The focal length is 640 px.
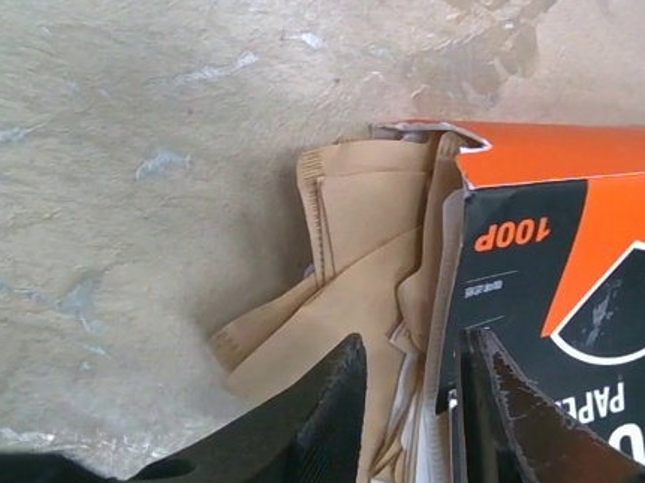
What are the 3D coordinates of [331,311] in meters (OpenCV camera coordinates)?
(0.003, 0.019, 0.176)

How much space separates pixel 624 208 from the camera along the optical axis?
18.1 centimetres

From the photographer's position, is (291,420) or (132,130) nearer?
(291,420)

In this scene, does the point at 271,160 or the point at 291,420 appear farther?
the point at 271,160

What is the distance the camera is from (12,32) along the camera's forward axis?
152mm

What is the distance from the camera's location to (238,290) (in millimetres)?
185

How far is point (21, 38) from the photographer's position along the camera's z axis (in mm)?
153

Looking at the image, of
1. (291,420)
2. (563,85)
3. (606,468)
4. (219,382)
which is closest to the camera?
(606,468)

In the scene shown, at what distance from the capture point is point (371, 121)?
0.632 feet

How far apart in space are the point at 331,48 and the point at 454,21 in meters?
0.044

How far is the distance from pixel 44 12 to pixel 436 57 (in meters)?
0.105

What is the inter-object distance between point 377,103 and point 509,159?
1.82 inches

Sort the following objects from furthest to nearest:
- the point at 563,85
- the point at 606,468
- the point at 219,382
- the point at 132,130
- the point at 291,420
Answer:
the point at 563,85 → the point at 219,382 → the point at 132,130 → the point at 291,420 → the point at 606,468

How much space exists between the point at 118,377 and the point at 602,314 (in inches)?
5.61

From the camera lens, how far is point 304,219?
189 mm

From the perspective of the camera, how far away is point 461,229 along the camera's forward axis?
16.0 cm

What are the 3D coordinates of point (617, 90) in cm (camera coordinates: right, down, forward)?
(11.6, -6.0, 23.7)

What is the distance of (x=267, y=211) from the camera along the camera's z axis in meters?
0.184

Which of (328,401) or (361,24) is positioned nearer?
(328,401)

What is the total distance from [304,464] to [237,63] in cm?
11.9

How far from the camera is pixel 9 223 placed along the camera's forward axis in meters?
0.159

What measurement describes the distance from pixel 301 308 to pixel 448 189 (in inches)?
1.97

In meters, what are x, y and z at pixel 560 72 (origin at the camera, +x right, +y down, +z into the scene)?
(0.086, -0.062, 0.222)
